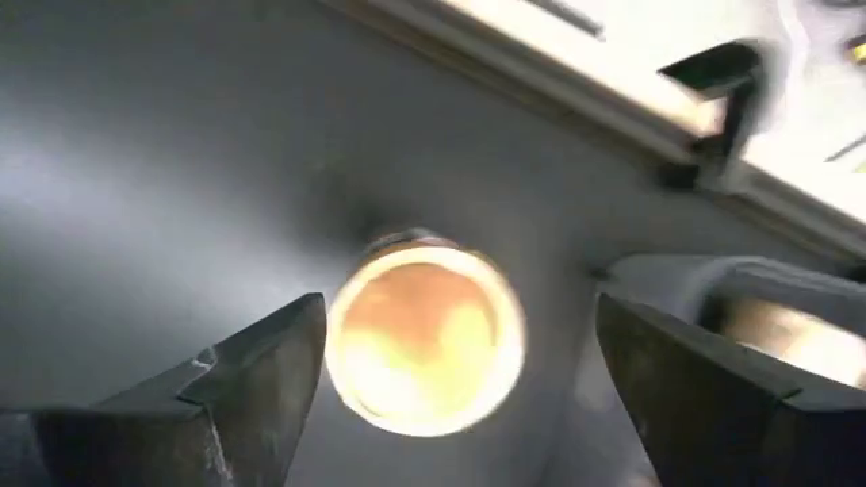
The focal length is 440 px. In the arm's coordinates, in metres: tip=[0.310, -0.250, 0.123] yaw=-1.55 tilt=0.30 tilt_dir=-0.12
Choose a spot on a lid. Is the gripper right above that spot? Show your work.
Lid: pixel (426, 332)
Where the gripper would land: (460, 294)
Gap right in the image ≈ -0.010 m
Gap up in the image ≈ -0.013 m
Image right, in the arm's axes = (cos(yaw), sin(yaw)) = (cos(-1.55), sin(-1.55)) = (0.021, -1.000)
Image up, in the arm's axes = (-sin(yaw), cos(yaw)) = (1.000, 0.021)
Move = gap right · image right + gap up · image up = -0.010 · (0.021, -1.000) + (-0.013) · (1.000, 0.021) = (-0.013, 0.010) m
Target = tip + move = (0.310, -0.250) + (-0.013, 0.010) = (0.297, -0.240) m
Distance to move = √((-0.013)² + 0.010²) = 0.016 m
Lined up (within 0.02 m)? 0.016 < 0.02, so yes
